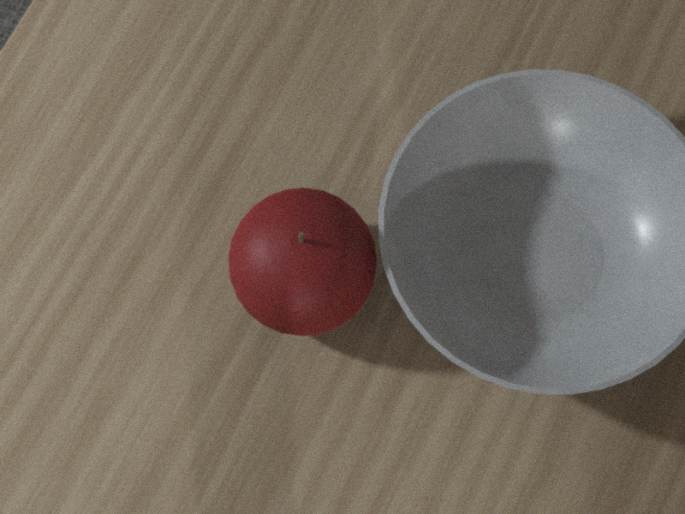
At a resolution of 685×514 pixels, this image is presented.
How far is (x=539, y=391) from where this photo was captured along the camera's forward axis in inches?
28.81

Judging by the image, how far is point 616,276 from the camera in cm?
80.1

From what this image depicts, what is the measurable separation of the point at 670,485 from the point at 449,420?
0.122 metres

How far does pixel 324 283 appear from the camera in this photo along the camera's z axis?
735mm

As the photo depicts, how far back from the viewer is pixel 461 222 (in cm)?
80.9

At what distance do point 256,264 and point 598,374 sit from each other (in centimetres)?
18.5

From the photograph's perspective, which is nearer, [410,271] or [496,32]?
[410,271]

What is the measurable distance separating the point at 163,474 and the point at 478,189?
9.17 inches

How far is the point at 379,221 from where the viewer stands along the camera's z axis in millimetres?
759

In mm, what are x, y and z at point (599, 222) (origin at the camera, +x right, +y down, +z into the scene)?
(143, -19, 811)

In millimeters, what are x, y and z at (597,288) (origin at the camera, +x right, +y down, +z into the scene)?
(140, 17, 800)

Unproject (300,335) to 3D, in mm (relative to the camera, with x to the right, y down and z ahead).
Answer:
(-22, 41, 761)

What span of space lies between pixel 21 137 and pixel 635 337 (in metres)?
0.360

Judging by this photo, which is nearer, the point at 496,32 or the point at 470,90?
the point at 470,90

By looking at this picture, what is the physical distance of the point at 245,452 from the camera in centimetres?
77.5

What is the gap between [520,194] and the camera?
81.6 centimetres

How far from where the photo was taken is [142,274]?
80.4cm

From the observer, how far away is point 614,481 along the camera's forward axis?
2.532ft

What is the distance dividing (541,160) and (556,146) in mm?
12

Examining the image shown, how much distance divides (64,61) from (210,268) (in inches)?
6.02
